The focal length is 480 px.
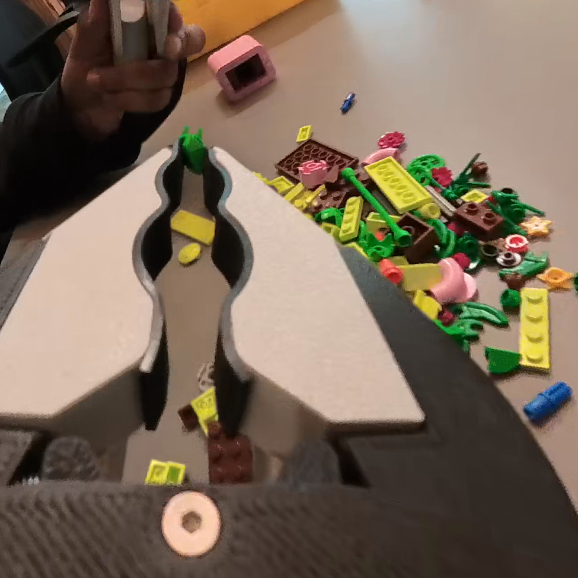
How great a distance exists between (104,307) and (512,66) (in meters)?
0.299

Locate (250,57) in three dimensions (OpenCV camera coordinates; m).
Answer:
(-0.033, -0.203, 0.390)

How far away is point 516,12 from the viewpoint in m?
0.324

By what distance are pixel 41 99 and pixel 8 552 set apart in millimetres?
400

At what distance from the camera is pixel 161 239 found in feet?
0.325

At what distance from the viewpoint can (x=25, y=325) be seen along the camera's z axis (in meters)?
0.073

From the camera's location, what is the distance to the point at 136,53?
290 mm

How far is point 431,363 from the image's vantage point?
0.081 m

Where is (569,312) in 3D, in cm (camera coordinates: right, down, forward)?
(9.5, 0.4, 19.7)

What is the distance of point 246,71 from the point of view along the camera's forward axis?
402 millimetres

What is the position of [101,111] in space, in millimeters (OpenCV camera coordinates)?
(-145, -137, 331)

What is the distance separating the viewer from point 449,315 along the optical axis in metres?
0.207

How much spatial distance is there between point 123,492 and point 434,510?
36mm

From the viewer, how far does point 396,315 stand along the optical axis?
8.7cm

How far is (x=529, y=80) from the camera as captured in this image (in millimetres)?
278

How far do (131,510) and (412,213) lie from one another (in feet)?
0.674
